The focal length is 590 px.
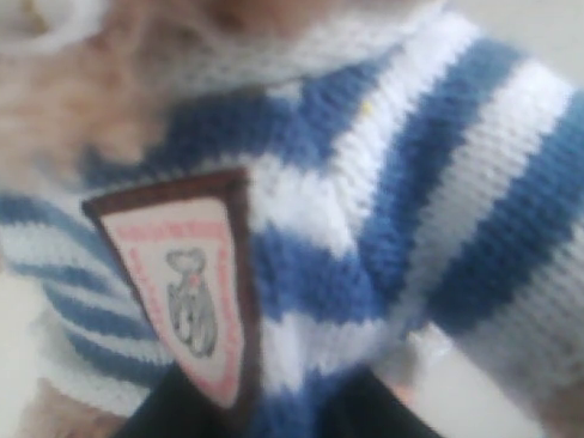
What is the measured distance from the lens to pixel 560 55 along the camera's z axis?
22.4 cm

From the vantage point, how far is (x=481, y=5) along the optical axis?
0.706 ft

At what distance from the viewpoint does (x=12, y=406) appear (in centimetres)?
30.1

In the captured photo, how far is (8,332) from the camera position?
0.282m

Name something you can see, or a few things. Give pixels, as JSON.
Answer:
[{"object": "chest badge", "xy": [188, 294]}]
